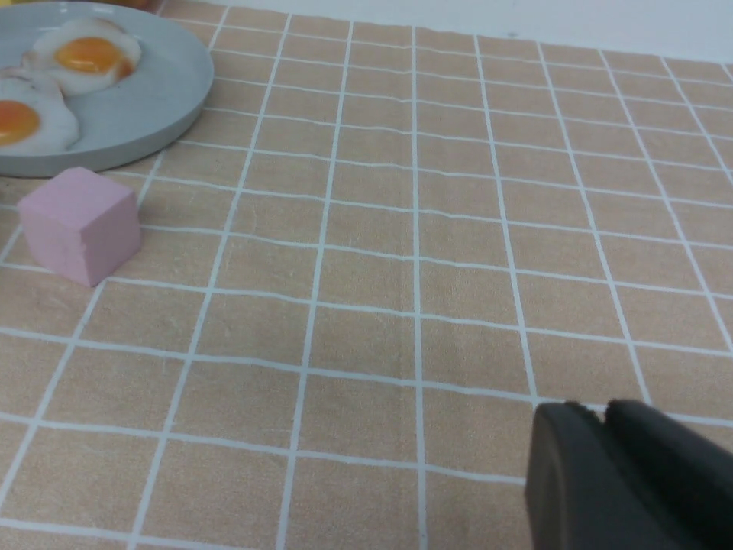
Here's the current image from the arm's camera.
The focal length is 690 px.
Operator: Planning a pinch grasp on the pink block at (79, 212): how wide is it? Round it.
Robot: Just about 5 cm.
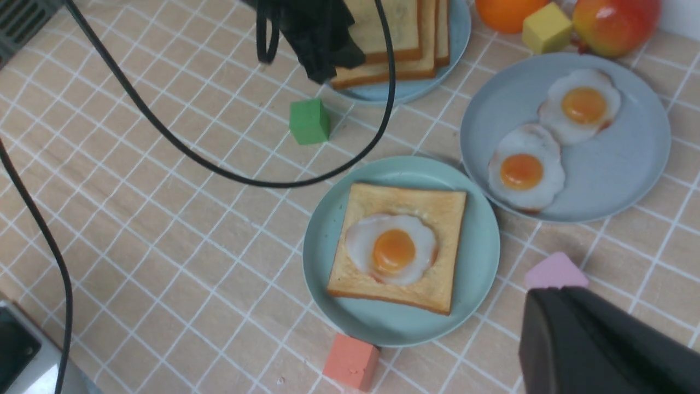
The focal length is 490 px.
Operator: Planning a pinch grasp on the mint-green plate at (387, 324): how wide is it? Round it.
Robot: Just about 19 cm.
